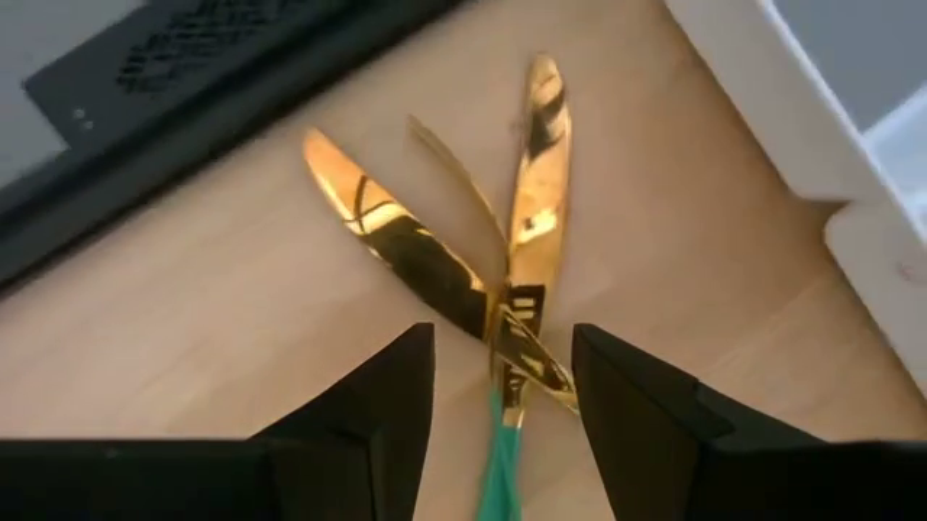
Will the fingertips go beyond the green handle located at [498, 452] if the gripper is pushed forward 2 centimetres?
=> no
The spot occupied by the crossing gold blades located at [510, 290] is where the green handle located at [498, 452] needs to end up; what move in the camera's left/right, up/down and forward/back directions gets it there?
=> right 0 centimetres, up 6 centimetres and back 0 centimetres
